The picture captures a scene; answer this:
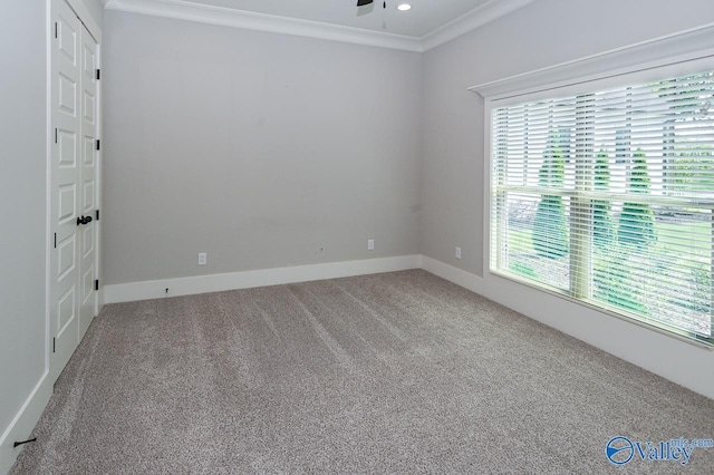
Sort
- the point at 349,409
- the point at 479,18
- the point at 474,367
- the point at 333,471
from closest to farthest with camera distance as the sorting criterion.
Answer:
the point at 333,471 → the point at 349,409 → the point at 474,367 → the point at 479,18

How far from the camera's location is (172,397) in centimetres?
234

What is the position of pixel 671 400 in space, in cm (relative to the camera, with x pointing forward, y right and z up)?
(234, 173, -90)

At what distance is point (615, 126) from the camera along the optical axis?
2883 mm

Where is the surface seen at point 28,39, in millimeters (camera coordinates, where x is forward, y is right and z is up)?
(1996, -1546, 932)

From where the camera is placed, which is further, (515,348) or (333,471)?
(515,348)

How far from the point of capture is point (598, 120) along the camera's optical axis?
3.00m

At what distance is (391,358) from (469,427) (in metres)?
0.85

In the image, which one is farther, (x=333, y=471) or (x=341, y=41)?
(x=341, y=41)

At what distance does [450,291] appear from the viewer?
4.42m

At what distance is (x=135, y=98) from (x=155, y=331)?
7.05 feet

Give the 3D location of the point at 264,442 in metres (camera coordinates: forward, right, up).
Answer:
(1.96, -0.43, -0.95)

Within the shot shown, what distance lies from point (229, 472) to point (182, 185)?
3.05 metres

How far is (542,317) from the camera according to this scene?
3.51 m

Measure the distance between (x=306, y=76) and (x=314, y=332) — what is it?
280 cm

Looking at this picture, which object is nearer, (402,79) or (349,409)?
(349,409)

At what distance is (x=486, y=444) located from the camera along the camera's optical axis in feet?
6.39

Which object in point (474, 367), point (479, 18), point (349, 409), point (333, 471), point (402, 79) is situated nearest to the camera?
point (333, 471)

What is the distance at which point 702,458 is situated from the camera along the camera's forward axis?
6.09ft

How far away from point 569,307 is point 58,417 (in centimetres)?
334

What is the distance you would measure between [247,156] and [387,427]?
10.4ft

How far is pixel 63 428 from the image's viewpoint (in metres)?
2.03

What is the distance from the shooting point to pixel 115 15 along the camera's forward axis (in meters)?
3.79
